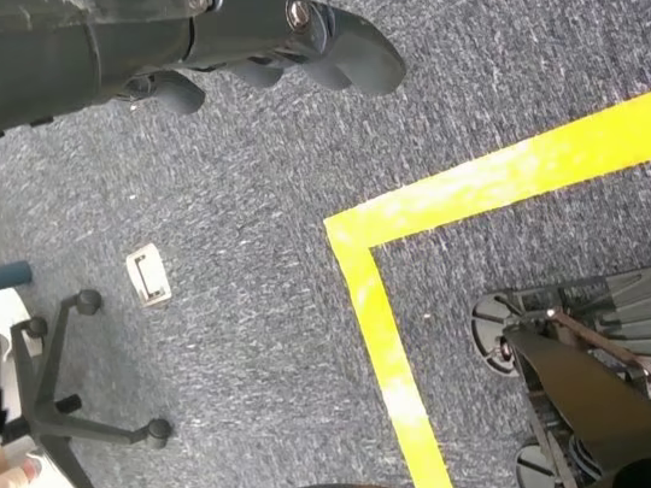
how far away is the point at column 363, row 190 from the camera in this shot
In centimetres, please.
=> 66.2
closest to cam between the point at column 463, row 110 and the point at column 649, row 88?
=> point at column 649, row 88
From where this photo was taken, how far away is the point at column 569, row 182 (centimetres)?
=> 53.0
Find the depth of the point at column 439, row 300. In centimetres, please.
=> 63.5
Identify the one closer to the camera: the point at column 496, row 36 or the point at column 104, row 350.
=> point at column 496, row 36
